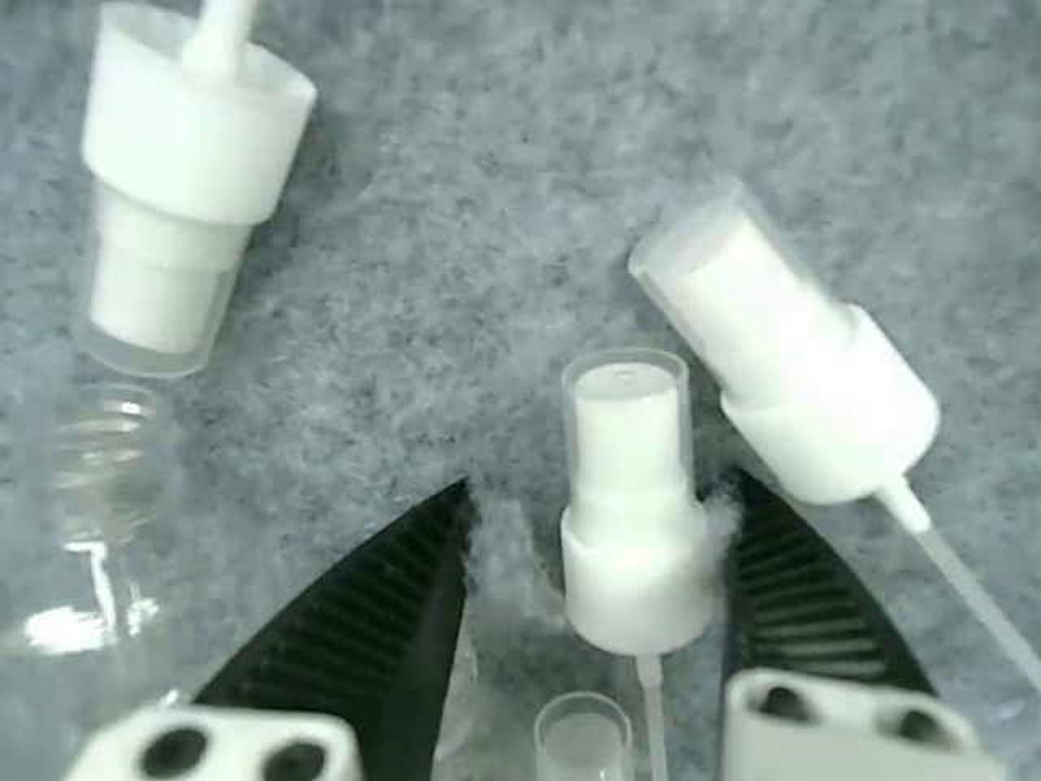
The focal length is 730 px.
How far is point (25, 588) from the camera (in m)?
0.133
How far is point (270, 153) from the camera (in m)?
0.086
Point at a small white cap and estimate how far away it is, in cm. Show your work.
Location: (635, 537)
Edge pixels: (621, 349), (642, 652)
Size in pixels = √((642 - 621)² + (652 - 349)²) = 304 px
True size ≈ 4.4 cm
Depth = focal length · true size / size in pixels = 730 · 4.4 / 304 = 10.6 cm
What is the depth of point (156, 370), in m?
0.098
